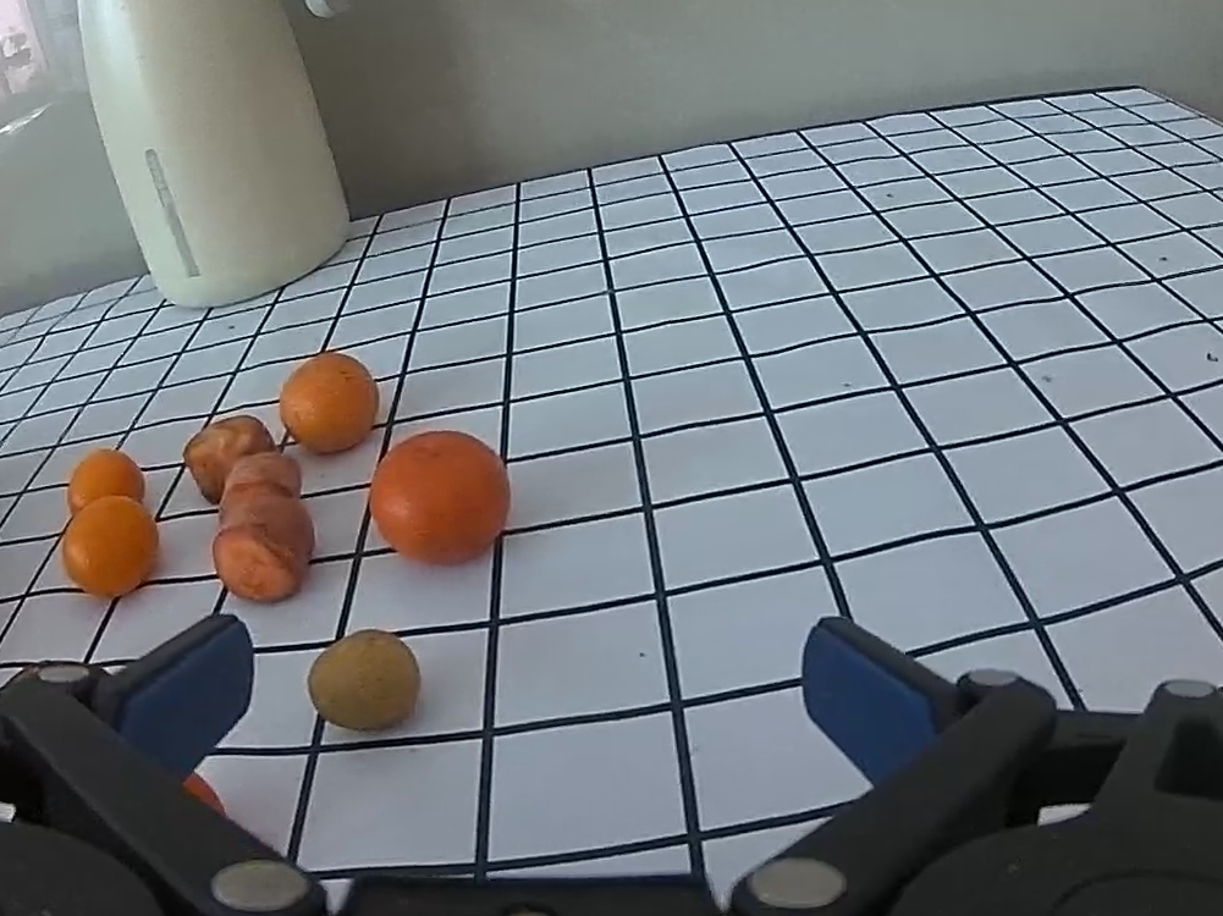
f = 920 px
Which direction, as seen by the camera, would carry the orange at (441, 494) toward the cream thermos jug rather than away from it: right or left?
left
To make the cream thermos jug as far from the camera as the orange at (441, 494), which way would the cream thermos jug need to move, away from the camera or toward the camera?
toward the camera
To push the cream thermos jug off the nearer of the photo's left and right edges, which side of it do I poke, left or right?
right
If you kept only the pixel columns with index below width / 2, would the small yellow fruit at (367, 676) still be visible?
yes
